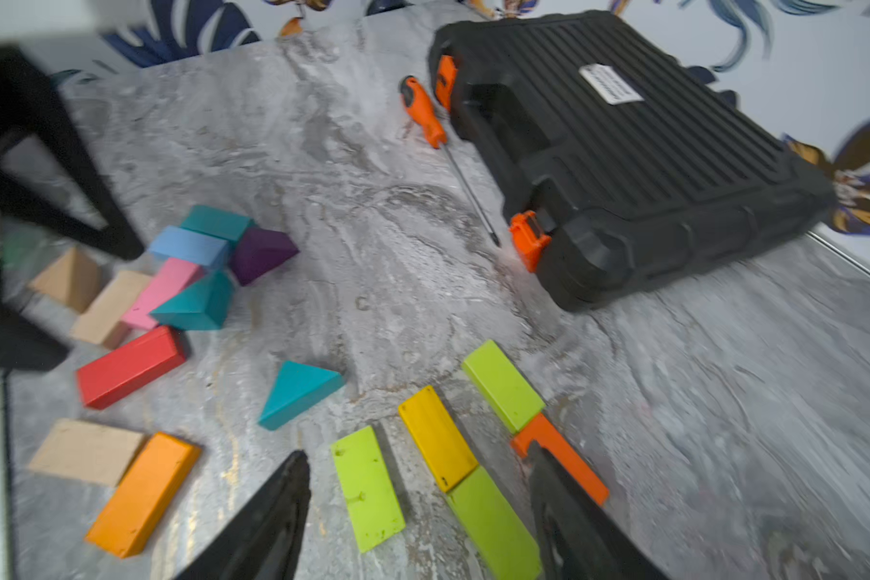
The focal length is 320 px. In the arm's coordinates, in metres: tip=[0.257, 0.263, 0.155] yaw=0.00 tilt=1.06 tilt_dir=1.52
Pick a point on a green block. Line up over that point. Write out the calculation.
Green block: pixel (376, 516)
Spot straight below the gripper: (404, 495)
Error right in the image: about -0.017 m
Error up in the image: about -0.010 m
Image right, in the arm's axes = (cos(yaw), sin(yaw)) = (cos(0.00), sin(0.00)) = (1.000, 0.000)
Image up, in the arm's axes = (-sin(yaw), cos(yaw)) = (0.000, 1.000)
Move = error right * image right + error up * image up = -0.017 * (1.000, 0.000) + (-0.010) * (0.000, 1.000) = (-0.017, -0.010) m
New position = tip + move = (0.257, 0.263) + (-0.017, -0.010) = (0.240, 0.253) m
Distance to move = sqrt((-0.017)^2 + (-0.010)^2) = 0.01972 m
Already lined up (within 0.02 m)? 0.01972 < 0.02, so yes
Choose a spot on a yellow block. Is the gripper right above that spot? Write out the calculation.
Yellow block: pixel (438, 438)
Spot straight below the gripper: (404, 495)
Error right in the image: about 0.021 m
Error up in the image: about 0.032 m
Image right, in the arm's axes = (cos(yaw), sin(yaw)) = (cos(0.00), sin(0.00)) = (1.000, 0.000)
Image up, in the arm's axes = (-sin(yaw), cos(yaw)) = (0.000, 1.000)
Move = error right * image right + error up * image up = 0.021 * (1.000, 0.000) + 0.032 * (0.000, 1.000) = (0.021, 0.032) m
New position = tip + move = (0.257, 0.263) + (0.021, 0.032) = (0.278, 0.295) m
Distance to move = sqrt(0.021^2 + 0.032^2) = 0.038 m
Lined up (within 0.02 m)? 0.038 >= 0.02, so no
